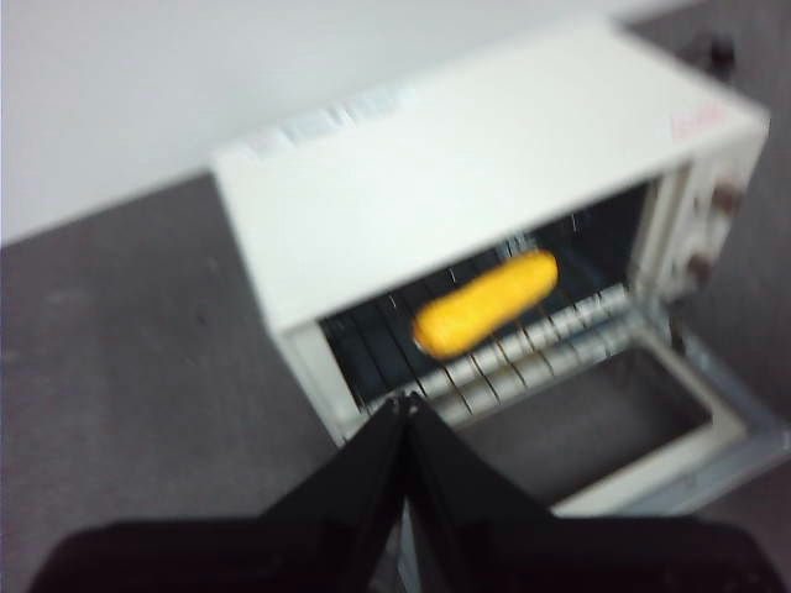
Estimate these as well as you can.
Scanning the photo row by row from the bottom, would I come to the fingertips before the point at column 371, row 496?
no

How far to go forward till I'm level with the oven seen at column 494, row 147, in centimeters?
~29.8 centimeters

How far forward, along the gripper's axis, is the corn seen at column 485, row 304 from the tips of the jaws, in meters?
~0.284 meters

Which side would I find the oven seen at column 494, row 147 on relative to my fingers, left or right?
right

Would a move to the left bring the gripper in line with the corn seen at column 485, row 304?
no

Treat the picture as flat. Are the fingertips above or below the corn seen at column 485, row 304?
below

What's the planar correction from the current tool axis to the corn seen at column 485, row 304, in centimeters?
right: 5.9 centimeters / down: 8.0 centimeters

